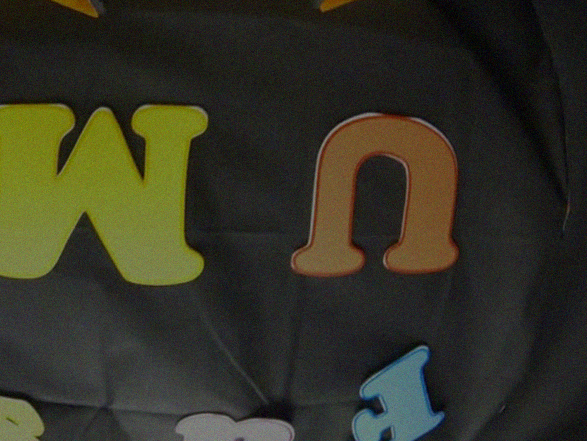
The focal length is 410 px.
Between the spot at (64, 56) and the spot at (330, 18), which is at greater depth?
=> The spot at (330, 18)
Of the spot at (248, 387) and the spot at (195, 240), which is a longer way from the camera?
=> The spot at (248, 387)
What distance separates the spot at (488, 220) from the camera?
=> 66.4cm
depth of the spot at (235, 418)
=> 65.9cm
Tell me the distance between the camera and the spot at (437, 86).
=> 59.7cm
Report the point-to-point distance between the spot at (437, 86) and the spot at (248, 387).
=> 66.1cm
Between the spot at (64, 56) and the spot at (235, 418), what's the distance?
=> 75.4cm
